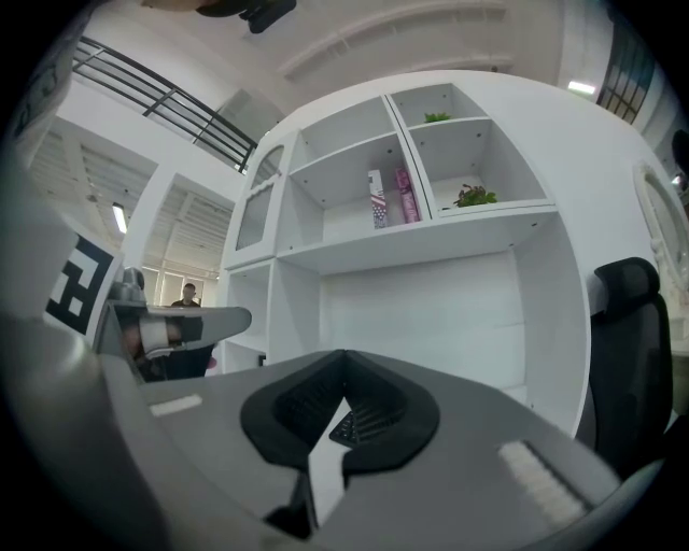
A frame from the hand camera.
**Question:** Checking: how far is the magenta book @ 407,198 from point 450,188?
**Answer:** 263 millimetres or so.

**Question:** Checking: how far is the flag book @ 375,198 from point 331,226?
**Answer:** 300 millimetres or so.

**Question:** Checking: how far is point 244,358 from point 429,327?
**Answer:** 686 millimetres or so.

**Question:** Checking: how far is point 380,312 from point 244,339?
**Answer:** 469 millimetres or so.

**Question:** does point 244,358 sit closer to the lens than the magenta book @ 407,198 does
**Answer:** no

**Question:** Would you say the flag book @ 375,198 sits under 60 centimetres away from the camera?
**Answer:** yes

